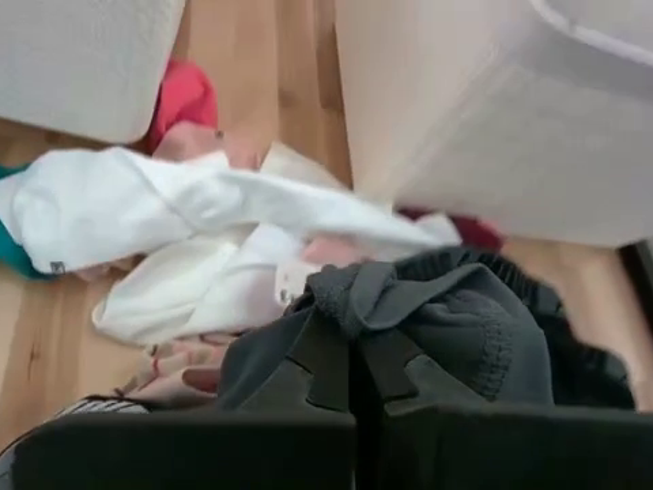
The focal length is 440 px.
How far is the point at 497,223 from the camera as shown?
16.67 inches

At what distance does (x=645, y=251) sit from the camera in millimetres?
509

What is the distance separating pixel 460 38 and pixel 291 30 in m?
0.26

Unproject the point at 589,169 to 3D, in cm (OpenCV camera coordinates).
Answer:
(19.0, -5.5, 33.6)

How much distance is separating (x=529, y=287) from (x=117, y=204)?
0.31m

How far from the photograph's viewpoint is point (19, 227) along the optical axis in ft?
0.81

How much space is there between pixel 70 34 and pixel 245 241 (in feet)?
0.51

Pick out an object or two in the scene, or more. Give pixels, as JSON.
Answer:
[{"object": "dark grey garment", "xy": [446, 320]}]

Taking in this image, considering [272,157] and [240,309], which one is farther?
[272,157]

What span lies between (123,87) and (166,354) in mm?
158

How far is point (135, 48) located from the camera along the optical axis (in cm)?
22.7

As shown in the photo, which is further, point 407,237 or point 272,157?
point 272,157

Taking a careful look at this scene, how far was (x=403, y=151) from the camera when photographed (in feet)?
1.07

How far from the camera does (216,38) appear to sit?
0.42 meters

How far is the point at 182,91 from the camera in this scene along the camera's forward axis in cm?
32.9

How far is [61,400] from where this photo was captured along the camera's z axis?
9.80 inches

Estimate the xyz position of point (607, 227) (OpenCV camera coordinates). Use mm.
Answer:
(269, -16, 446)

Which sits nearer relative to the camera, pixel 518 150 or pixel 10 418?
pixel 10 418
